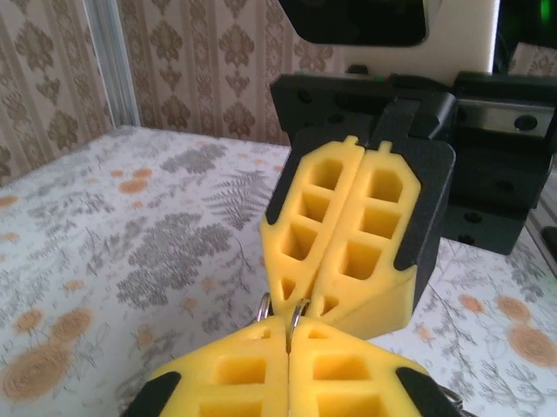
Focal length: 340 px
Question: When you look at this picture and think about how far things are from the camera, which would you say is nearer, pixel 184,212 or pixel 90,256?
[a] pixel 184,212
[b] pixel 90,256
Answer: b

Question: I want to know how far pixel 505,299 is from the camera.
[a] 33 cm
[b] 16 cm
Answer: a

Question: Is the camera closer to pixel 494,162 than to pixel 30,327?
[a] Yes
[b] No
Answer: a

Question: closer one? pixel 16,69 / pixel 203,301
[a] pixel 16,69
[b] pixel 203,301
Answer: b

